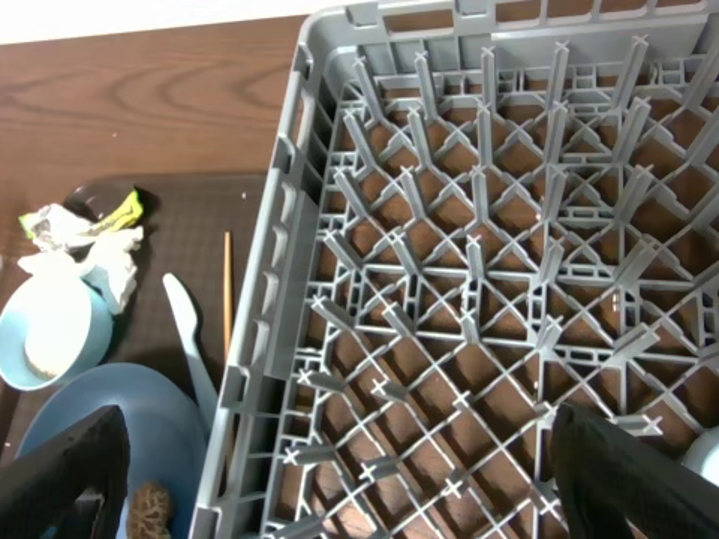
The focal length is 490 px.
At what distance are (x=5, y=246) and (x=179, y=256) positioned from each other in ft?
0.861

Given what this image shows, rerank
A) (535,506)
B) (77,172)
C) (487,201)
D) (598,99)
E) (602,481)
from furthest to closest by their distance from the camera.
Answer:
(77,172)
(598,99)
(487,201)
(535,506)
(602,481)

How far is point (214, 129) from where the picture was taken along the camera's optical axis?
0.551 m

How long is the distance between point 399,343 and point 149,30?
54.7 cm

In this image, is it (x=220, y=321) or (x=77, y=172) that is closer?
(x=220, y=321)

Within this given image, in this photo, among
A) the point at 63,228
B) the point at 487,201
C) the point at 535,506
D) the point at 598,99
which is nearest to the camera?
the point at 535,506

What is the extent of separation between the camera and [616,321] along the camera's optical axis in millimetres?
371

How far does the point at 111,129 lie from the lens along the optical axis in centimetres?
59.8

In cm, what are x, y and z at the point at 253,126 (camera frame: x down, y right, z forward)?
(-15.9, -11.8, 53.7)

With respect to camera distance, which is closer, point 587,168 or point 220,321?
point 587,168

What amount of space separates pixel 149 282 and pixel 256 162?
0.171m

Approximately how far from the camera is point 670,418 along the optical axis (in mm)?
344

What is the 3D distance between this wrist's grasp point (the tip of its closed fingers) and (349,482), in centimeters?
31.9

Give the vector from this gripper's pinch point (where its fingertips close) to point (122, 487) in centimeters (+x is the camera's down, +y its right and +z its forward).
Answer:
(1.1, -4.6, 0.4)

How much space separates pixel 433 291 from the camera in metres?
0.411

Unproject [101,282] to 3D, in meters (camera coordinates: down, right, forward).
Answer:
(0.013, -0.267, 0.491)

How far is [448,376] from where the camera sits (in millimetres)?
387

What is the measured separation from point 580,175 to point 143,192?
453mm

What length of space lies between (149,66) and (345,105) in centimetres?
30.1

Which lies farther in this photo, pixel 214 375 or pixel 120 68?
pixel 120 68

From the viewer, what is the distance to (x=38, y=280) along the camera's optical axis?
1.589 ft

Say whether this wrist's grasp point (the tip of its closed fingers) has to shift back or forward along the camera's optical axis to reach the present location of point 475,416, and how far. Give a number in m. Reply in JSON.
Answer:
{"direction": "forward", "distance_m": 0.280}

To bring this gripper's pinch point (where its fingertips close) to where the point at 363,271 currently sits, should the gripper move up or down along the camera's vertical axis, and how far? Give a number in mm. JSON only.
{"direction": "up", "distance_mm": 32}

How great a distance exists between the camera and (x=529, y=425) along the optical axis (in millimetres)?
362

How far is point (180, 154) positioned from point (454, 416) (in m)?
0.411

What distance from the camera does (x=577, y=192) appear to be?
0.404 metres

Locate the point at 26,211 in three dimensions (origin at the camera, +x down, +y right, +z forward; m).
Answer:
(-0.073, -0.420, 0.593)
